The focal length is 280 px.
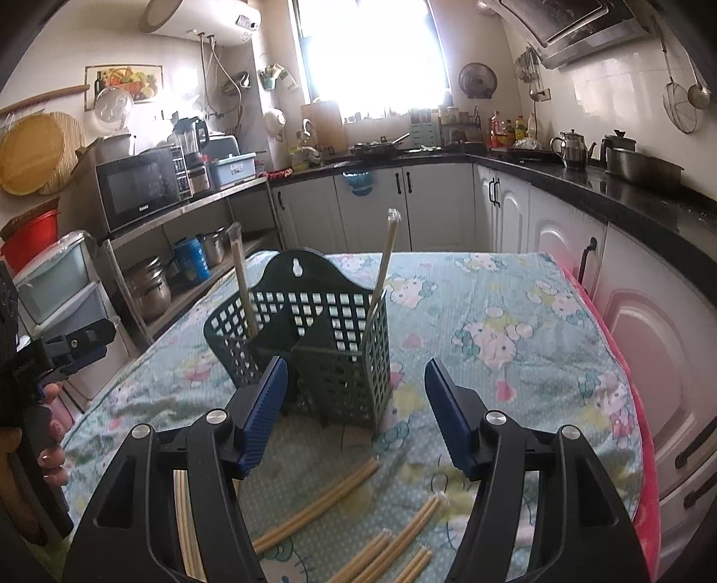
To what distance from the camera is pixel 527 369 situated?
27.0 centimetres

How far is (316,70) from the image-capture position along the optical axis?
5.603 feet

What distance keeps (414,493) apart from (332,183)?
5.330 feet

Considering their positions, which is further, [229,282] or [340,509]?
[229,282]

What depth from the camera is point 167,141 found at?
110.1cm

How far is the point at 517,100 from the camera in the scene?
138.0 cm

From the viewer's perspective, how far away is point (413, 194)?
1.499m

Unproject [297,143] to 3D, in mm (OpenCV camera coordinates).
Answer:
(-456, -1178, 1873)

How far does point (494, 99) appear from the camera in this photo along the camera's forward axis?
4.735 feet

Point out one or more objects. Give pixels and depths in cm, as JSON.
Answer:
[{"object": "soft printed cloth", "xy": [484, 314], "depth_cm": 37.5}, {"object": "dark green perforated plastic basket", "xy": [332, 341], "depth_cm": 27.8}]

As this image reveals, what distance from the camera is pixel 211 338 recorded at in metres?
0.254

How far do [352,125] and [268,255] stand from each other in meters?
1.667

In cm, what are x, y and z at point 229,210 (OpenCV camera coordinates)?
(-90.7, -60.6, 176.4)

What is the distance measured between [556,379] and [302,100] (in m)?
2.326

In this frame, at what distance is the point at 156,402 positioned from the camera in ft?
0.979

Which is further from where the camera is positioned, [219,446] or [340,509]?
[340,509]

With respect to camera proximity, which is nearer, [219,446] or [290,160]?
[219,446]

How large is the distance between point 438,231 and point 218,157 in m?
1.434
